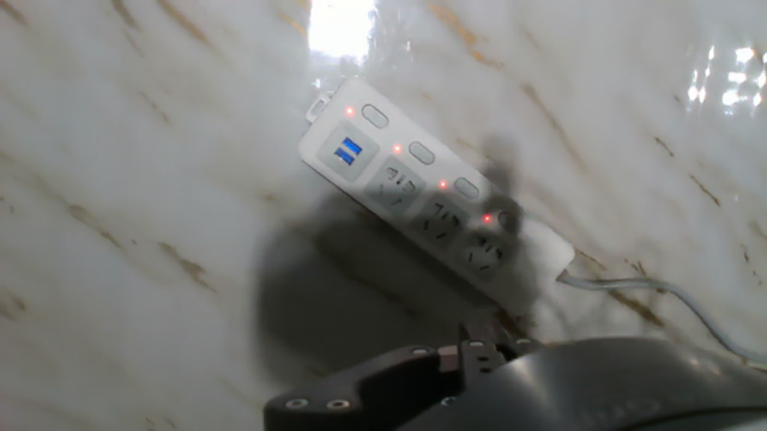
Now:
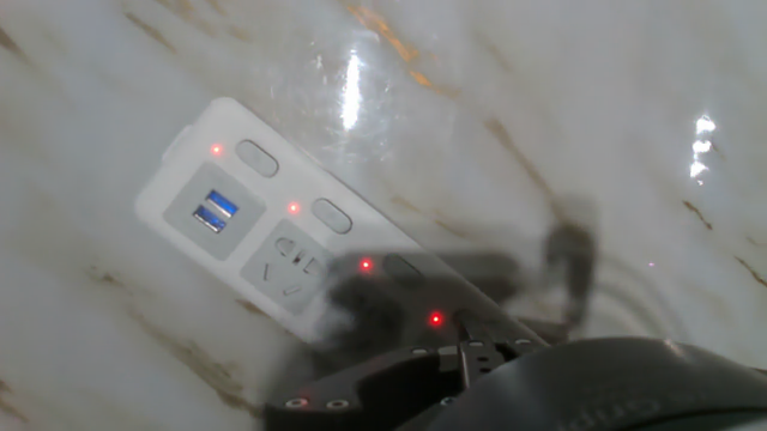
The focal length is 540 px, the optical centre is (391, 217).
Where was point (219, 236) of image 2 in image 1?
[350, 167]
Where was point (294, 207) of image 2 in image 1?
[397, 148]
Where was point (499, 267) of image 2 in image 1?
[527, 186]
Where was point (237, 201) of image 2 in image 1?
[361, 144]
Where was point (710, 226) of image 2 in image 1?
[672, 155]
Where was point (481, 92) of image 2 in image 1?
[518, 65]
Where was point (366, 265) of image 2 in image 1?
[443, 184]
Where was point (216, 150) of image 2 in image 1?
[349, 111]
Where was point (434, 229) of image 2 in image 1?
[484, 160]
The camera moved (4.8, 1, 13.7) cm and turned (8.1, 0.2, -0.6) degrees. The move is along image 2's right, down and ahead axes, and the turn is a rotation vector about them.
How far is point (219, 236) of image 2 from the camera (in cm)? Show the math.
In image 1: (350, 167)
Lens distortion: small
Without the rotation = (350, 167) rotated by (-8.1, -0.2, 0.6) degrees = (348, 243)
Shift in x = 348 - 219 = 129 px
Pixels from centre = 348 - 391 = -43 px
Depth = (focal length · move right - pixels from centre · move ahead) / shift = (540 · 4.8 - (-43) · 13.7) / 129 = (2592 - (-589.1)) / 129 = 3181.1 / 129 = 24.7 cm
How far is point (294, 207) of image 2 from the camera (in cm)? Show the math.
In image 1: (397, 148)
Lens distortion: small
Without the rotation = (397, 148) rotated by (-8.1, -0.2, 0.6) degrees = (395, 225)
Shift in x = 395 - 294 = 101 px
Pixels from centre = 395 - 391 = 4 px
Depth = (focal length · move right - pixels from centre · move ahead) / shift = (540 · 4.8 - 4 · 13.7) / 101 = (2592 - 54.8) / 101 = 2537.2 / 101 = 25.1 cm
